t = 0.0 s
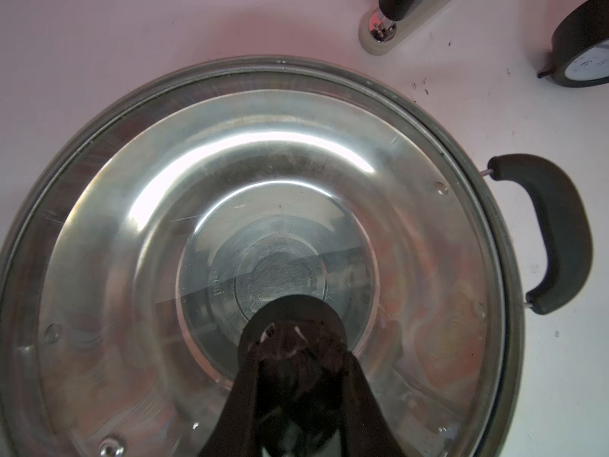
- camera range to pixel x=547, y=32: 0.28 m
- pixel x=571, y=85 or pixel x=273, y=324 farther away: Pixel x=571, y=85
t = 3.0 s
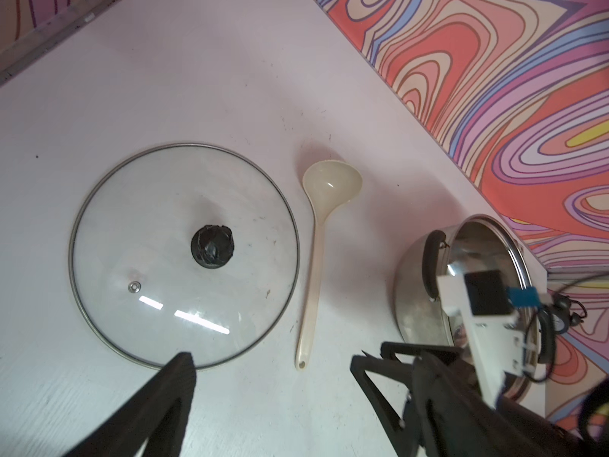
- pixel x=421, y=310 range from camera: 0.36 m
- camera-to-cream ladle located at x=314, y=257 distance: 0.38 m
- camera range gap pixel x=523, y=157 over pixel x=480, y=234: 0.14 m
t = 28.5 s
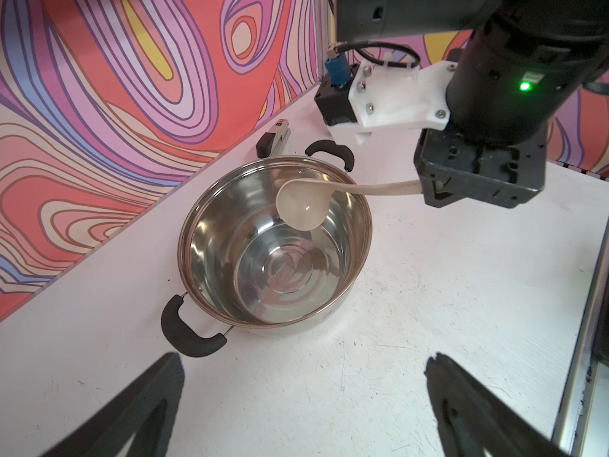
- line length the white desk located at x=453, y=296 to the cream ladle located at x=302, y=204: 0.26 m
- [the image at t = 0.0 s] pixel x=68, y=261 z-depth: 0.13 m
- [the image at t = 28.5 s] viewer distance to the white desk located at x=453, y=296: 0.38 m
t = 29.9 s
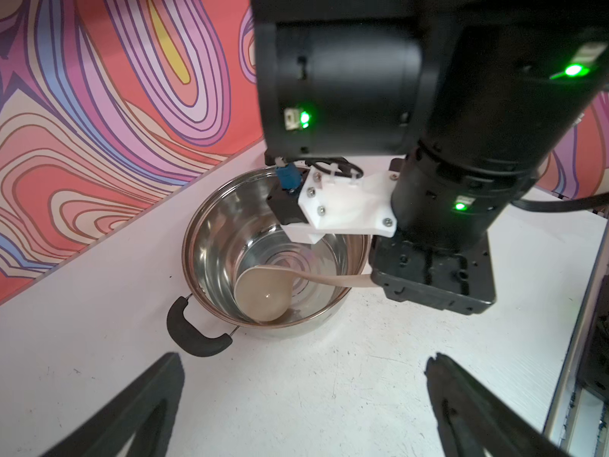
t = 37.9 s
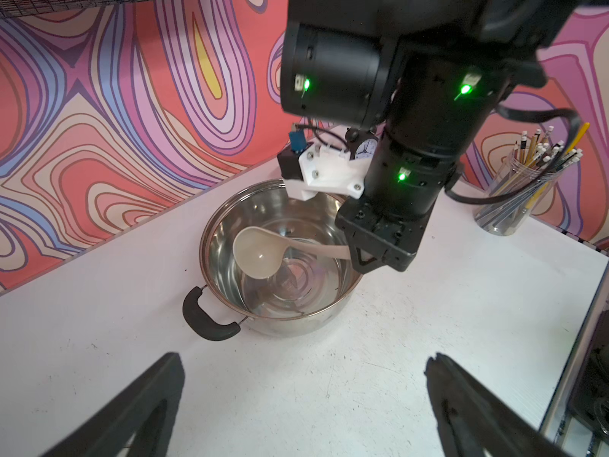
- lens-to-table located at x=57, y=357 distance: 0.40 m
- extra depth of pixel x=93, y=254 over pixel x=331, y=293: 0.07 m
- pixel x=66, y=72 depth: 0.41 m
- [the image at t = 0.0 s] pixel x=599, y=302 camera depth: 0.28 m
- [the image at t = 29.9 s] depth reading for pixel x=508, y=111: 0.09 m
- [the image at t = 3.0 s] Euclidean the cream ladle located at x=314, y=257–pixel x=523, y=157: 0.56 m
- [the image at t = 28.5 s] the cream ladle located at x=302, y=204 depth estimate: 0.38 m
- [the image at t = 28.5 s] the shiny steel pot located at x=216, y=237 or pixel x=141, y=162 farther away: Pixel x=141, y=162
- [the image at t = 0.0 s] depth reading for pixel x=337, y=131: 0.14 m
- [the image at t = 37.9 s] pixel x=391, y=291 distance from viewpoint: 0.46 m
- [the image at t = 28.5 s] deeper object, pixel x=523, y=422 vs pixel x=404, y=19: Pixel x=404, y=19
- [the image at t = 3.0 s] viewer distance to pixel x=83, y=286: 0.25 m
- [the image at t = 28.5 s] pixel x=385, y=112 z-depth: 0.18 m
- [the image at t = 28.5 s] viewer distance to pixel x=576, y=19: 0.09 m
